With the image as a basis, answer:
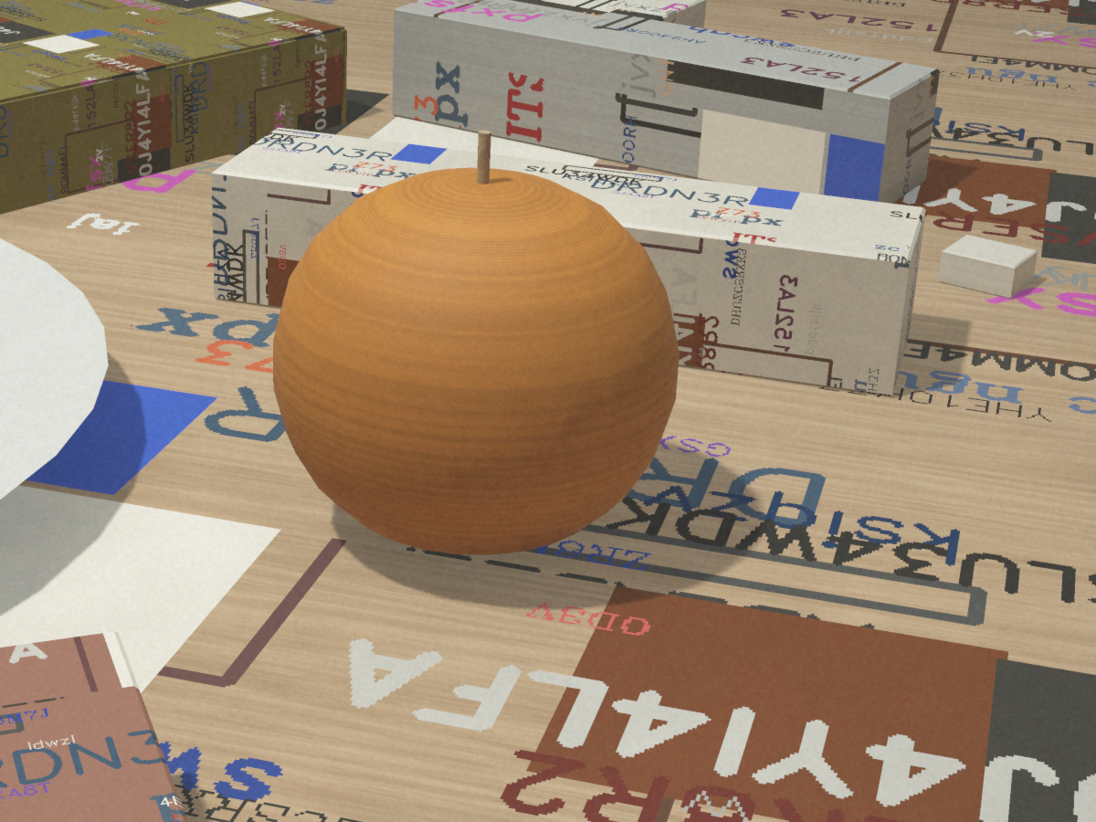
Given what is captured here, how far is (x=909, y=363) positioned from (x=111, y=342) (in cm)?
20.5

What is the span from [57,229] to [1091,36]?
0.50 m

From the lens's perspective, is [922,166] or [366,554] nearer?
[366,554]

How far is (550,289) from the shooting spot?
37.5 centimetres

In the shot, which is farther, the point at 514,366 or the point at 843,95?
the point at 843,95

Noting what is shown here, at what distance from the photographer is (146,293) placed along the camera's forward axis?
0.54 metres

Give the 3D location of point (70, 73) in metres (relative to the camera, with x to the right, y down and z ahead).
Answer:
(-0.146, -0.103, 0.616)

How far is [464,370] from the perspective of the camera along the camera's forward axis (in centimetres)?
37.0

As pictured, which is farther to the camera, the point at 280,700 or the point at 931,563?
the point at 931,563

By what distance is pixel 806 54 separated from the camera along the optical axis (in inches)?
26.16

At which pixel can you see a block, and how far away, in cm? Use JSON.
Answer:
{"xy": [987, 266], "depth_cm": 57.1}

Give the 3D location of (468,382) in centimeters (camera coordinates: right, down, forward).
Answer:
(-1.5, -0.5, 37.0)

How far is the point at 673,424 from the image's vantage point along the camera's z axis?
0.48 metres

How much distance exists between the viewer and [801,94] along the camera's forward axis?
633mm

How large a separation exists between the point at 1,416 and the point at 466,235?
0.12m

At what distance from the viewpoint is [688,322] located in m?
0.51

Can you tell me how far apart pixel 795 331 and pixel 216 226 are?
155 millimetres

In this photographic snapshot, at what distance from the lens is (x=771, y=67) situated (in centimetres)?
64.6
